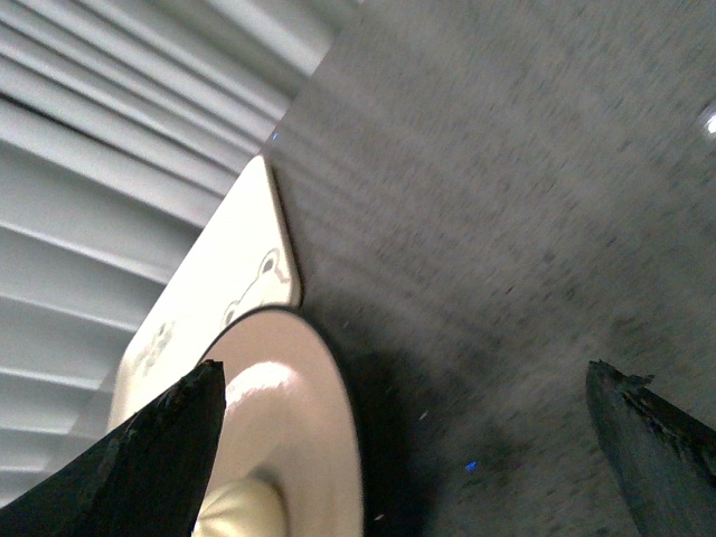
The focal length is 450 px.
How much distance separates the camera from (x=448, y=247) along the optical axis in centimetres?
23.4

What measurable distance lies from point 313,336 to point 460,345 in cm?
6.7

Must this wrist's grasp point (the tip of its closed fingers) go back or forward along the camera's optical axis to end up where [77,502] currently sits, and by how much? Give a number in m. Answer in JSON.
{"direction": "back", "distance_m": 0.041}

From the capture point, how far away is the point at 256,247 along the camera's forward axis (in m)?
0.427

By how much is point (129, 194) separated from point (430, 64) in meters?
0.415

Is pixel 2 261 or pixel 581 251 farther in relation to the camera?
pixel 2 261

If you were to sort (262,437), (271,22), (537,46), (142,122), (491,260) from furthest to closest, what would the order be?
(142,122)
(271,22)
(262,437)
(537,46)
(491,260)

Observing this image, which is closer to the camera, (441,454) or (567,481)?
(567,481)

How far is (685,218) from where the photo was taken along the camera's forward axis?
0.151m

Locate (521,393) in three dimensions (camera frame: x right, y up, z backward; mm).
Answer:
(64, -46, -173)

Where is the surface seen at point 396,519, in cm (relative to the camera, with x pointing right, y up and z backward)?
(1.7, -10.9, -19.6)

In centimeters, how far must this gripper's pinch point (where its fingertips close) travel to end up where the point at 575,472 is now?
9.1

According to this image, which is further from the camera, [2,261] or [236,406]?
[2,261]

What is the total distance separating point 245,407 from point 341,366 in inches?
4.84

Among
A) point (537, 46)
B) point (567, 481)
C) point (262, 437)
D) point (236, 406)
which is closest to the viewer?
point (567, 481)

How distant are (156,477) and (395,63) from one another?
0.357m

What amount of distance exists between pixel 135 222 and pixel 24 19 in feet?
0.806

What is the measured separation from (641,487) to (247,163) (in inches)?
21.40

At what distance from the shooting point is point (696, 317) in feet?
0.452

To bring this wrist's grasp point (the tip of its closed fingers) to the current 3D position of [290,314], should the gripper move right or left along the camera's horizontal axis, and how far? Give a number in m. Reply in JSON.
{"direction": "left", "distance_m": 0.043}

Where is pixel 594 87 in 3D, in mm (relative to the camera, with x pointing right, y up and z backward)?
(106, 84, -199)

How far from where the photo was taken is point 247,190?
492mm

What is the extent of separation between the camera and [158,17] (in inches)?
17.05

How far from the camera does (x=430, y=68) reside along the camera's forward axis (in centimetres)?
31.4

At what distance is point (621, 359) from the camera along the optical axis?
0.491 feet

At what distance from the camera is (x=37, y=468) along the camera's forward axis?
884mm

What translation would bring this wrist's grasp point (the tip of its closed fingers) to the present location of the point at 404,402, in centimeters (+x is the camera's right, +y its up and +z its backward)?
(1.5, -4.0, -11.7)
